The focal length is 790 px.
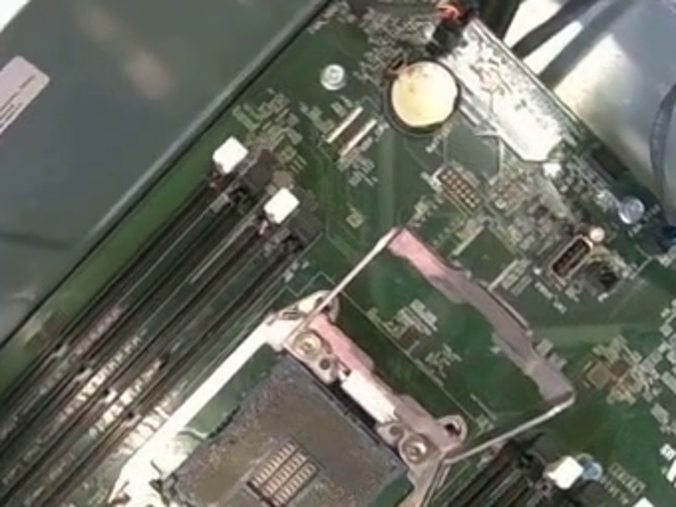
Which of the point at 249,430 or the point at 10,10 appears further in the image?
the point at 249,430

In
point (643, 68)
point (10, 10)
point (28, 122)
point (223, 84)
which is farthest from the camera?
point (643, 68)

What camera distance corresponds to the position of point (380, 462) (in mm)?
241

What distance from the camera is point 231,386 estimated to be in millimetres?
243

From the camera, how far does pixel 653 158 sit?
0.27 m

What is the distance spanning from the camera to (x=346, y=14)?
25.0 cm

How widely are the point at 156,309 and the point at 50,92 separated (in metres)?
0.11

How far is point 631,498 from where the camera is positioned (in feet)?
0.81

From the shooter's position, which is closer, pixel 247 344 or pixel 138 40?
pixel 138 40

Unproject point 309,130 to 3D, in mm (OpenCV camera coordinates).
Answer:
(-9, -38, 248)

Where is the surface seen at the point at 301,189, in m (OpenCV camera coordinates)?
(-0.011, -0.019, 0.247)

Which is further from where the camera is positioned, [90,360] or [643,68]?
[643,68]

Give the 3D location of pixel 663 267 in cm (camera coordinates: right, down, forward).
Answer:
(10.3, 0.5, 25.0)

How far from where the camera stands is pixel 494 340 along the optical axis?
0.25m

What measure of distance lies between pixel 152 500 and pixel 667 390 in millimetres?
167

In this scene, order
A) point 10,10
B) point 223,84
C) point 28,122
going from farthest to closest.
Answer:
point 223,84 → point 28,122 → point 10,10

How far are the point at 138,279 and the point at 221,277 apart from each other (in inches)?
1.03

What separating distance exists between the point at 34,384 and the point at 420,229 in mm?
130

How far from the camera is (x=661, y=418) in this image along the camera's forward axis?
248 millimetres

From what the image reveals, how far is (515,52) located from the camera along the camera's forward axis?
0.26 m

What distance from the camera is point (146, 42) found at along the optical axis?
0.546 ft

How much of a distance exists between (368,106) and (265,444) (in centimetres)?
11.0

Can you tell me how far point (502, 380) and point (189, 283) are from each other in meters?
0.10
